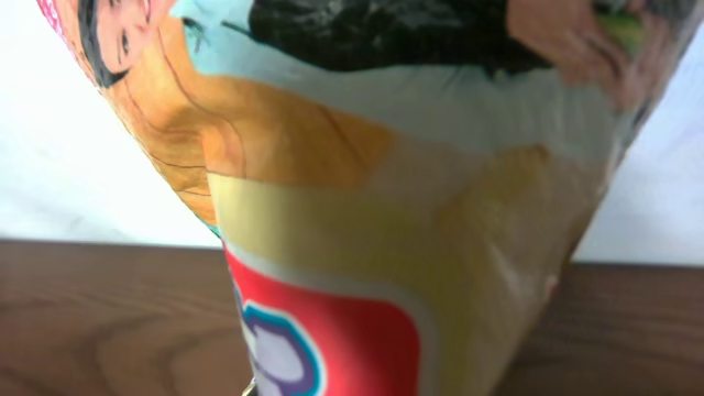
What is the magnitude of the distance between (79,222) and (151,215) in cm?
10.9

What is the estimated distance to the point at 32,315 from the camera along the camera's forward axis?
0.360 meters

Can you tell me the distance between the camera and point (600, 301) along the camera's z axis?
236 mm

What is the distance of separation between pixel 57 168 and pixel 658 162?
1.360 feet

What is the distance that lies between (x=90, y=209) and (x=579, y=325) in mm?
420

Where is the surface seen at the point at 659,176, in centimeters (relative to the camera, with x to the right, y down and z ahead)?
(16.1, -1.0, 18.3)

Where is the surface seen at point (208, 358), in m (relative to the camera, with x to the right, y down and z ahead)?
(-0.111, 0.128, 0.282)

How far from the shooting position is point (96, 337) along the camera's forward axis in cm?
32.2

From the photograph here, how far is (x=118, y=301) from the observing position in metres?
0.342

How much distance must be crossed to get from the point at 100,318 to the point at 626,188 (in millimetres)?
429

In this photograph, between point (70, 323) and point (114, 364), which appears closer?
point (114, 364)

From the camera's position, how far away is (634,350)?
215mm

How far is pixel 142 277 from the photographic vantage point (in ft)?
1.158

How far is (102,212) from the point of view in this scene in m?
0.343

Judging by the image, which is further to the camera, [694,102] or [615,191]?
[615,191]

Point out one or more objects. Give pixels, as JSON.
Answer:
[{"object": "snack bag", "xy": [363, 220]}]

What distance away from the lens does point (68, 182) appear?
0.308m

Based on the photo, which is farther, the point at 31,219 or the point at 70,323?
the point at 31,219
